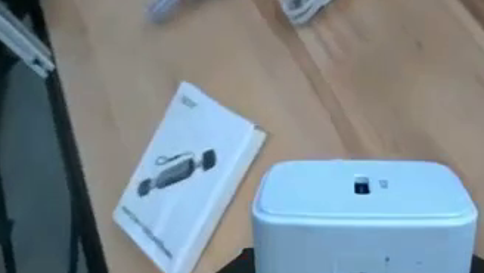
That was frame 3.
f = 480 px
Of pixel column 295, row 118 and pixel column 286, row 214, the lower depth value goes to pixel column 286, row 214.
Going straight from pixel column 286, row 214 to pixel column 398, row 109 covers 8 in.
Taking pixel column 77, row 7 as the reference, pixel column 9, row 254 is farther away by 63 in.
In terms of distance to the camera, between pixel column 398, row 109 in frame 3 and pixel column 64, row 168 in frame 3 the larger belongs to pixel column 64, row 168 in frame 3.
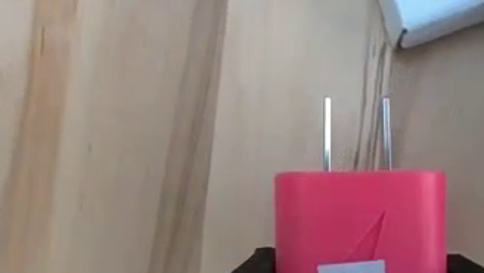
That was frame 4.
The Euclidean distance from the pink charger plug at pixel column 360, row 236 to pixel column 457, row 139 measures 2 in.
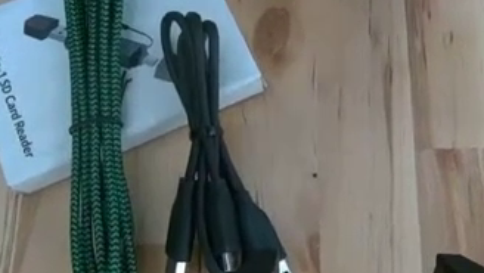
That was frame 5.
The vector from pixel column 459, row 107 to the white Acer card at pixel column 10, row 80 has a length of 8 in.
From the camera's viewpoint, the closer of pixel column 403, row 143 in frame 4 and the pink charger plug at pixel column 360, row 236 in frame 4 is the pink charger plug at pixel column 360, row 236 in frame 4.
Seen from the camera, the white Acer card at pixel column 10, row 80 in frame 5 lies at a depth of 9 in.
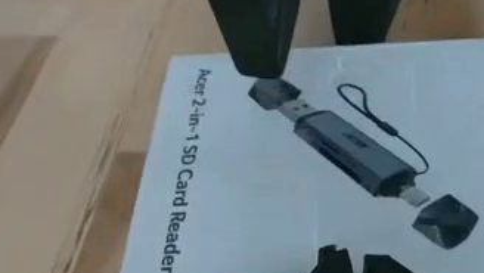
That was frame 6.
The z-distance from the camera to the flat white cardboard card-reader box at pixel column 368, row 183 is 5 in.
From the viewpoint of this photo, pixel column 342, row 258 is 4 in away.
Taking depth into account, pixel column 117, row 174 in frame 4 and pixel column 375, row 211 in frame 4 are 3 in apart.
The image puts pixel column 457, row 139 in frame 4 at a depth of 4 in.
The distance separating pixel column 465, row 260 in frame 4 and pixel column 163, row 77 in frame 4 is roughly 3 in.
